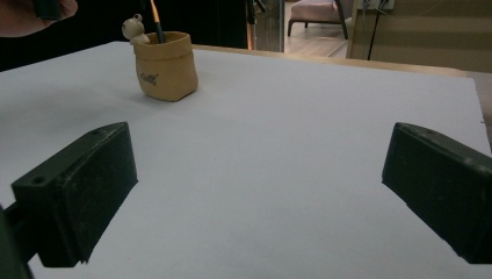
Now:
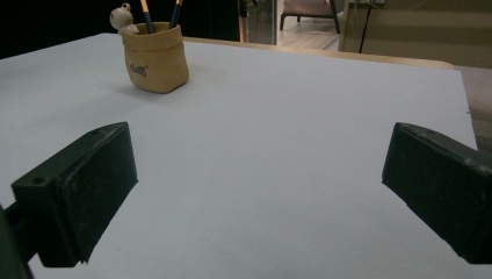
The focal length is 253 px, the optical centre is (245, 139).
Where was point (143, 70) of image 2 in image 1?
[153, 79]
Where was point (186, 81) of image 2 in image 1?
[195, 90]
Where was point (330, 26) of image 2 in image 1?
[338, 31]
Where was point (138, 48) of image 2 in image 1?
[149, 57]
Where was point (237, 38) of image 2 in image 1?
[245, 45]
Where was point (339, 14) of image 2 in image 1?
[347, 20]
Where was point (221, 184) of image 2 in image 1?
[230, 193]
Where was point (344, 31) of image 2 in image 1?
[352, 38]
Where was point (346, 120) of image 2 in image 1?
[356, 129]
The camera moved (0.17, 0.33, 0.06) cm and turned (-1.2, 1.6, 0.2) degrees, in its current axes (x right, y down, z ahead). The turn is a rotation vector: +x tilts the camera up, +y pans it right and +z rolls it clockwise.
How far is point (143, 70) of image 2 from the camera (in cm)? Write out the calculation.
In image 1: (153, 79)
Lens distortion: small
With the camera's turn undone = (153, 79) rotated by (1.2, -1.6, -0.2) degrees = (144, 73)
Parallax in y = 73 − 70 = 3 px, too small to triangulate
Depth ≈ 32.0 cm
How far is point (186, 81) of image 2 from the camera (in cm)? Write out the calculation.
In image 1: (195, 90)
Lens distortion: small
With the camera's turn undone = (195, 90) rotated by (1.2, -1.6, -0.2) degrees = (187, 84)
Parallax in y = 84 − 81 = 3 px, too small to triangulate
Depth ≈ 36.2 cm
